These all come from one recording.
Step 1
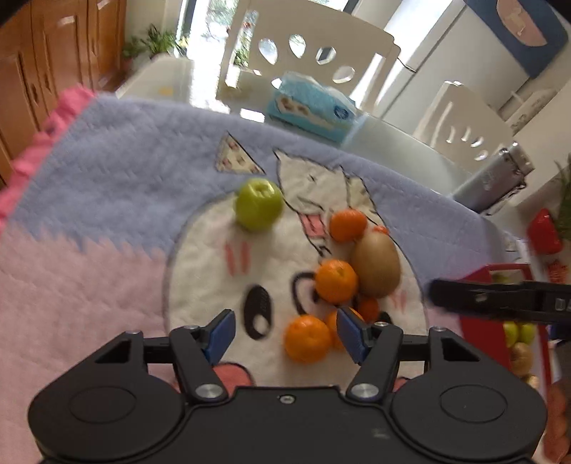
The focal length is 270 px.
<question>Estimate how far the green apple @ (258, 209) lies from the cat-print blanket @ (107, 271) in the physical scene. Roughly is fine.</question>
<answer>14 centimetres</answer>
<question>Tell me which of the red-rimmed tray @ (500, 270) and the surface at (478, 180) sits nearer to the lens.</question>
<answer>the red-rimmed tray @ (500, 270)</answer>
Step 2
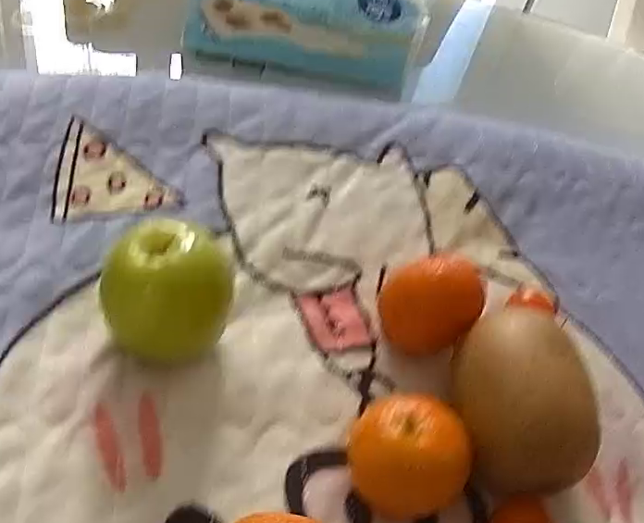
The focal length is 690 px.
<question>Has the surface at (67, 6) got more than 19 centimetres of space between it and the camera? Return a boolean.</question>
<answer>true</answer>
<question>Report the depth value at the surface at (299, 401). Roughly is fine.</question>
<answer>23 centimetres</answer>
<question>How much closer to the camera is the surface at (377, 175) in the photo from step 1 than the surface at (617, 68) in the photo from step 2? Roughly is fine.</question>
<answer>16 centimetres</answer>
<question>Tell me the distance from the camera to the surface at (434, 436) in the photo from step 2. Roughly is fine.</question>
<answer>21 centimetres</answer>
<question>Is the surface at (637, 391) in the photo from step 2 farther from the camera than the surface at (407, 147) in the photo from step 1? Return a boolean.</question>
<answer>false</answer>
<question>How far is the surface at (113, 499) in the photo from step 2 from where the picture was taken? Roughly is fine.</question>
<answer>20 centimetres</answer>
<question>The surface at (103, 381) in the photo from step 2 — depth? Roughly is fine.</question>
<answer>22 centimetres</answer>
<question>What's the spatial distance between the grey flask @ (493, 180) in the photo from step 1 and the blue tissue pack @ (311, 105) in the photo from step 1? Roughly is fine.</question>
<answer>36 centimetres</answer>
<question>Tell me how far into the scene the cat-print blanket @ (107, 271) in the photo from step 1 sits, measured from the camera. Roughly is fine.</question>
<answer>18 centimetres</answer>
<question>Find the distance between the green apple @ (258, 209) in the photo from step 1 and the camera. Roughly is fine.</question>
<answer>22 centimetres</answer>
